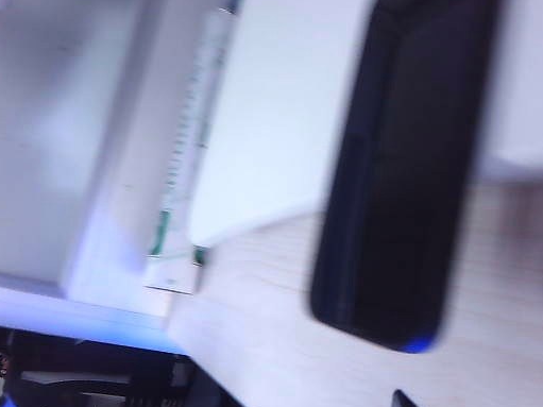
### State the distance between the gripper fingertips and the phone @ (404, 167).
4.9 inches

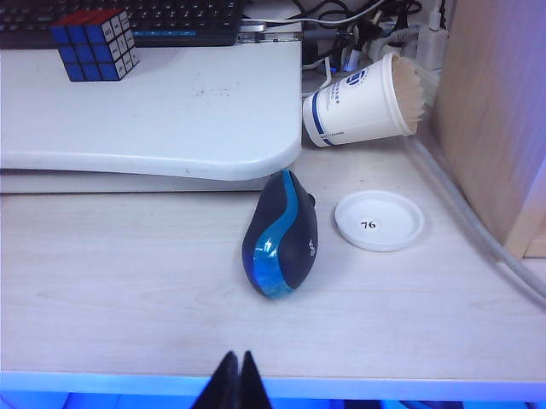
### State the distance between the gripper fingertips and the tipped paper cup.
11.6 inches

